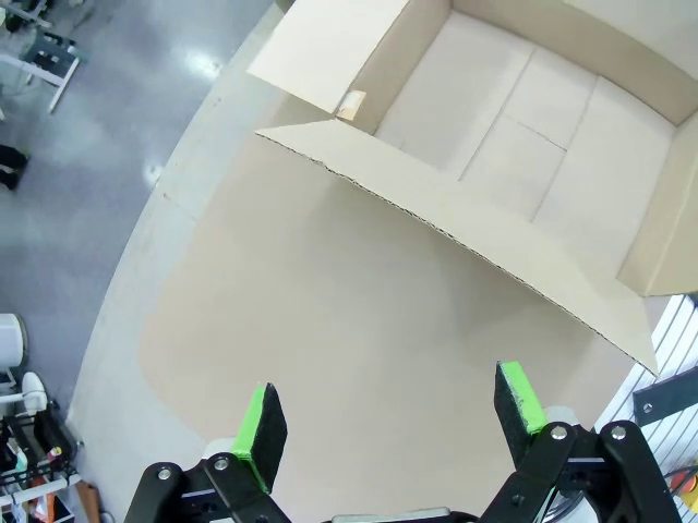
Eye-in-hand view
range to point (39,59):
65.6 inches.
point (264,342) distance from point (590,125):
19.5 inches.
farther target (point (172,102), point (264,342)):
Point (172,102).
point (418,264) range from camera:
17.4 inches.
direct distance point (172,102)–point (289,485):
61.7 inches.
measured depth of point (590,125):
16.3 inches.
